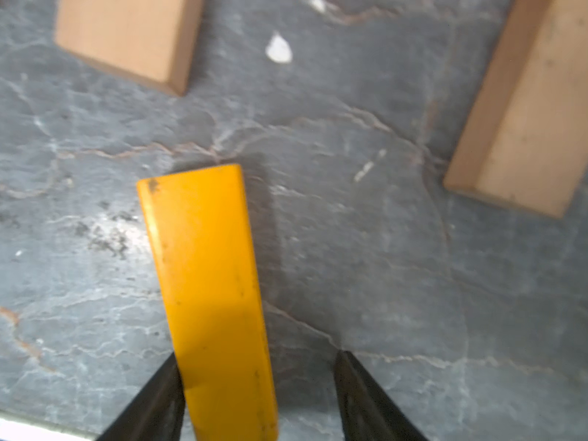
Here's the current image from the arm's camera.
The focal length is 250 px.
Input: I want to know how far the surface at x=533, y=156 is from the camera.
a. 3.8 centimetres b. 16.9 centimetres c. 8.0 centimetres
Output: c
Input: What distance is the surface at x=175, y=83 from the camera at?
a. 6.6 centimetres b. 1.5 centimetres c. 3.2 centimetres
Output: a
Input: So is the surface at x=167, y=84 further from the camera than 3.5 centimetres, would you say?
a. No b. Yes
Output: b
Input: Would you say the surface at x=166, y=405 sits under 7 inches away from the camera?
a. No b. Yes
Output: b
